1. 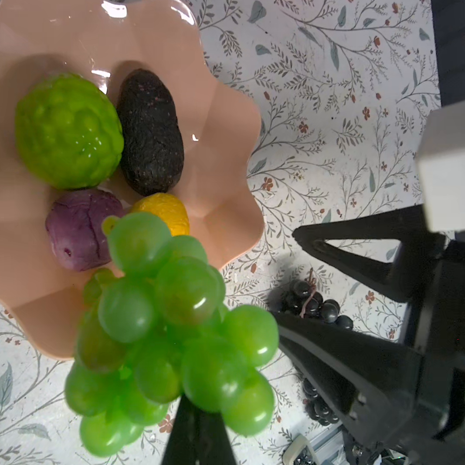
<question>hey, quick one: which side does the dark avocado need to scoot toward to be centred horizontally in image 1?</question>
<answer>Right</answer>
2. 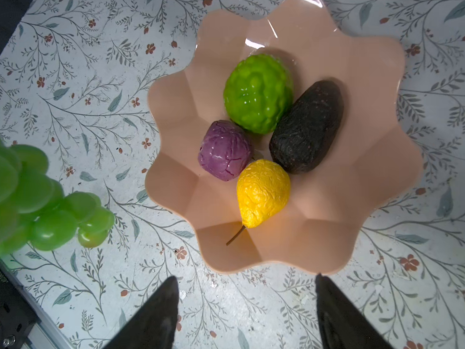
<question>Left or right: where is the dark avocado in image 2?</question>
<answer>Right</answer>
